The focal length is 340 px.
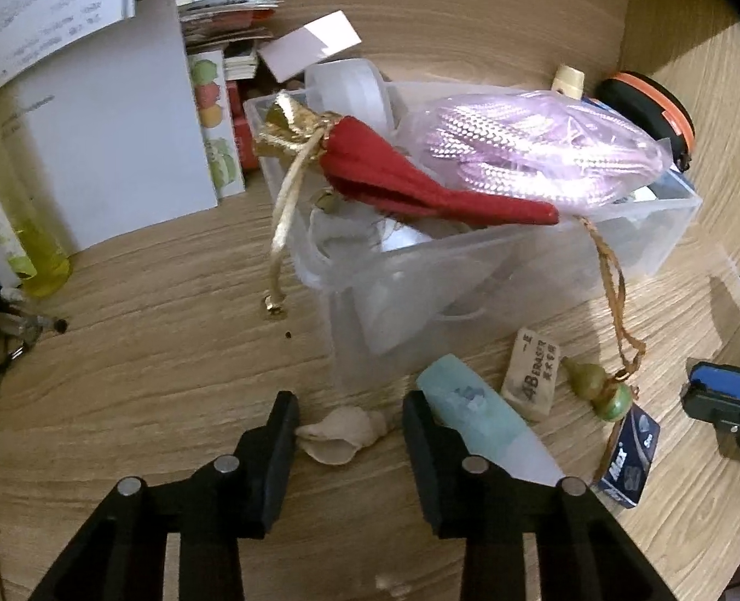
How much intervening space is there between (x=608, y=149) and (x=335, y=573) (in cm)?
16.7

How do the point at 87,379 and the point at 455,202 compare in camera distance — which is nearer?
the point at 455,202

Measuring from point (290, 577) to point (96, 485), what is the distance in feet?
0.301

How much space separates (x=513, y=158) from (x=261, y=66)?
216mm

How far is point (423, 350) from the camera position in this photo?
0.124 metres

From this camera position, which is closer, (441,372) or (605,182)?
(605,182)

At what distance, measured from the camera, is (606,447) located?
114 millimetres

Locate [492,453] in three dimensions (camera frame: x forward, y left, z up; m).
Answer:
(0.104, -0.044, -0.053)

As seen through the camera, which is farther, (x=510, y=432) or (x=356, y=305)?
(x=510, y=432)

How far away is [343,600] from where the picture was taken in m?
0.078

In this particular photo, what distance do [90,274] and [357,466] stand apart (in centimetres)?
20.9

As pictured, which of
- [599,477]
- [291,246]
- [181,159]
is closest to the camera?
[291,246]

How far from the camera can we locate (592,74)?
32.4 cm

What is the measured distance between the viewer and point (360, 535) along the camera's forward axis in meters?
0.095

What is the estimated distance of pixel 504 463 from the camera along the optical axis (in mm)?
102

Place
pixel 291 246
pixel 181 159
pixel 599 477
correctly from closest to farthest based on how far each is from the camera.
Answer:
pixel 291 246, pixel 599 477, pixel 181 159

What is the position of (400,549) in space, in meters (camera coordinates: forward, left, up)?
(0.092, -0.012, -0.085)

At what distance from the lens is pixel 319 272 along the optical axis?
71 mm

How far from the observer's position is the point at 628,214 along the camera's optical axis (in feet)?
0.339

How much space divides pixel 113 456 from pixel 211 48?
232 millimetres

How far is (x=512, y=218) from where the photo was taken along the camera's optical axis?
0.080m

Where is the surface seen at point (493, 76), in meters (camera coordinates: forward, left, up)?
(0.316, -0.150, 0.267)

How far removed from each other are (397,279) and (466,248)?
1.9 cm
